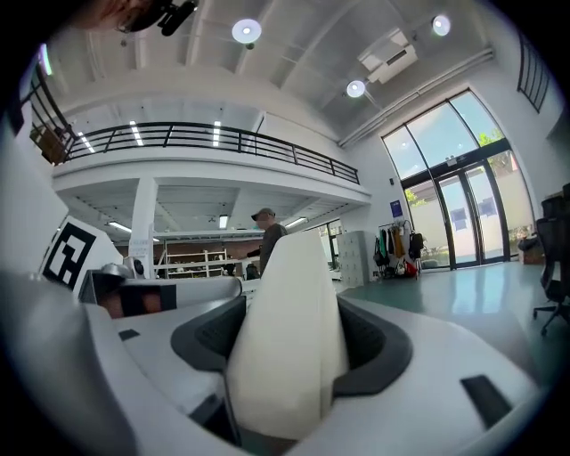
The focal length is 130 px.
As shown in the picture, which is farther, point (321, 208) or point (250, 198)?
point (321, 208)

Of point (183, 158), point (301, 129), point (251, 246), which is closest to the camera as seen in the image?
point (183, 158)

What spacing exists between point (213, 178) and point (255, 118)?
3.735 metres

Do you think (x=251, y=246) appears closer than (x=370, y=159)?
No

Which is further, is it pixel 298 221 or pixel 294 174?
pixel 298 221

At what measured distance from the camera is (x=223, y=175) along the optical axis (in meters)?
1.942

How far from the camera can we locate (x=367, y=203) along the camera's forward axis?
4.008 m

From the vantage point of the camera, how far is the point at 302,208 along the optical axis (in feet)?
13.219

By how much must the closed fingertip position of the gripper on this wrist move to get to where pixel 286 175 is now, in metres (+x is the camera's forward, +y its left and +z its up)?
(2.416, 0.006, 1.089)

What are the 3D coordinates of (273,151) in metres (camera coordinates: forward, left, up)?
(2.740, 0.293, 1.714)

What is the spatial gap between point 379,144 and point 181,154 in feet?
17.723

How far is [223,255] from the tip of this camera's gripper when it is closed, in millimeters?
7275

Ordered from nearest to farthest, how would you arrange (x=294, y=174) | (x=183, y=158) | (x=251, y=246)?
(x=183, y=158) → (x=294, y=174) → (x=251, y=246)

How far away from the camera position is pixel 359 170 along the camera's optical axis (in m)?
4.316

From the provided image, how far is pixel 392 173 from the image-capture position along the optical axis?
10.946 ft

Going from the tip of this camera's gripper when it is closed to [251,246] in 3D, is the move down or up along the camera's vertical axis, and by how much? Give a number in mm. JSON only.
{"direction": "down", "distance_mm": 907}

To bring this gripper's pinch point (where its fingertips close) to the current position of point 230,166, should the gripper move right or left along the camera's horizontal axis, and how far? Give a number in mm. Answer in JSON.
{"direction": "left", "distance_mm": 937}

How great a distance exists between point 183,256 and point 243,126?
6.478 meters

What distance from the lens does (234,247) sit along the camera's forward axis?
6734mm

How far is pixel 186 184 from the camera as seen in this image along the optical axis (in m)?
1.809

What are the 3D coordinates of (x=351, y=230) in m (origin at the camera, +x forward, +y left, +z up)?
(4.740, -2.411, -0.058)

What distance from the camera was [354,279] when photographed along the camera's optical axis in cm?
418.7

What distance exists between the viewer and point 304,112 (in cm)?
365.8

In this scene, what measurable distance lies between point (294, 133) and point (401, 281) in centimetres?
513.5

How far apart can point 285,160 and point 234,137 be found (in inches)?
47.76

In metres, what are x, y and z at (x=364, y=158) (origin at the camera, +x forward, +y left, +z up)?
(4.093, -2.787, 2.537)

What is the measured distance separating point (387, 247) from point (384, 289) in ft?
3.712
